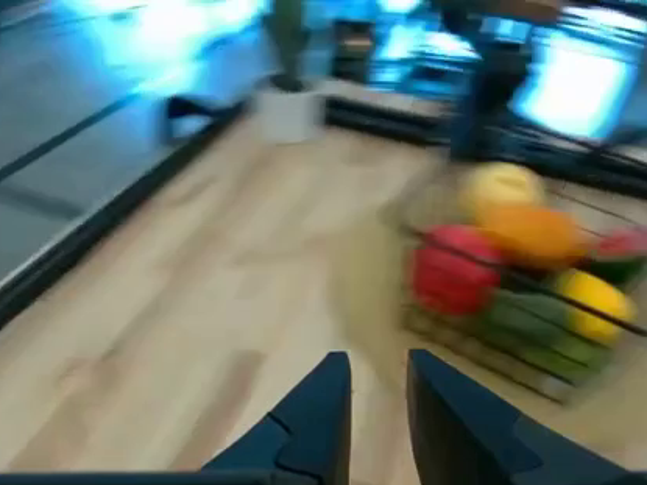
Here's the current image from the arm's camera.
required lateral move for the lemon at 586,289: Right.
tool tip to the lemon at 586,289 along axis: 314 millimeters.
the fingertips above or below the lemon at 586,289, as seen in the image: Below.
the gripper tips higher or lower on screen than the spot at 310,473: Higher.
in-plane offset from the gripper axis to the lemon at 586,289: Right by 212 millimeters, then down by 97 millimeters.
